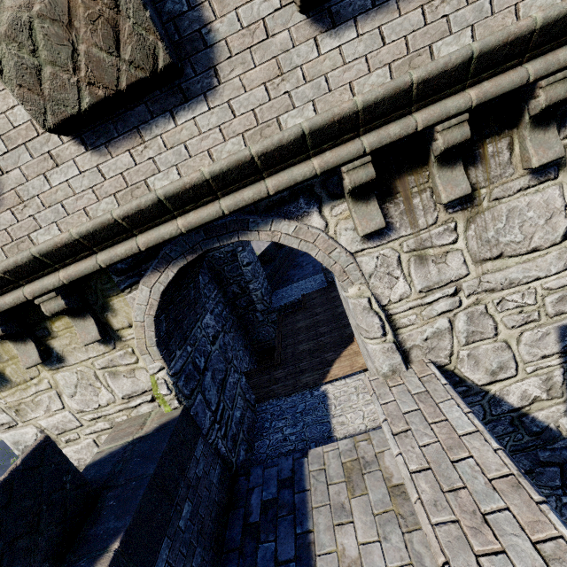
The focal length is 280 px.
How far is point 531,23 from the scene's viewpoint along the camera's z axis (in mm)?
2432

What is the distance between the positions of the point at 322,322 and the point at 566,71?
304 inches

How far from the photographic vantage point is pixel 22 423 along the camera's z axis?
15.1ft

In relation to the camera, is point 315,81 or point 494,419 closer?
point 315,81

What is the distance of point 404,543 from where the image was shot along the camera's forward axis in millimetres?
3158

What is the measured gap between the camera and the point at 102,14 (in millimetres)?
2148

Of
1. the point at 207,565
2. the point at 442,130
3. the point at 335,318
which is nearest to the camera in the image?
the point at 442,130

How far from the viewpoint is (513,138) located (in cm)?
320

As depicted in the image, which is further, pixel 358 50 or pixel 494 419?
pixel 494 419

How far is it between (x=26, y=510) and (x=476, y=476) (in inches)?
161

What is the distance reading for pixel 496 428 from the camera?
4523 mm

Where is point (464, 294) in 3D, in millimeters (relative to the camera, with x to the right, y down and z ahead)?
(2430, 149, 3803)

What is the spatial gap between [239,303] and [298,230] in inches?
372

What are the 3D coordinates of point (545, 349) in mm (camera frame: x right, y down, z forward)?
(3744, 944, 4055)

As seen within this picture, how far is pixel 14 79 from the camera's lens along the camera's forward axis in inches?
91.0

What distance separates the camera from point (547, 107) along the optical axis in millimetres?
2822

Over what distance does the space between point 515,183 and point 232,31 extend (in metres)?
3.46

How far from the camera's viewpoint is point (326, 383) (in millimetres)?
13859

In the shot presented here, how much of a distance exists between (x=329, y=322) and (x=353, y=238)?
6.03 m

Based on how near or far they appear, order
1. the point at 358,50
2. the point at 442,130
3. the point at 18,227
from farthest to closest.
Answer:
1. the point at 18,227
2. the point at 442,130
3. the point at 358,50

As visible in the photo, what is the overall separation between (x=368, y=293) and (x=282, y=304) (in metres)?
8.94

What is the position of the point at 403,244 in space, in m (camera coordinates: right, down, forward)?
(1.52, -0.50, 3.59)

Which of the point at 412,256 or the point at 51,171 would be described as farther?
the point at 412,256
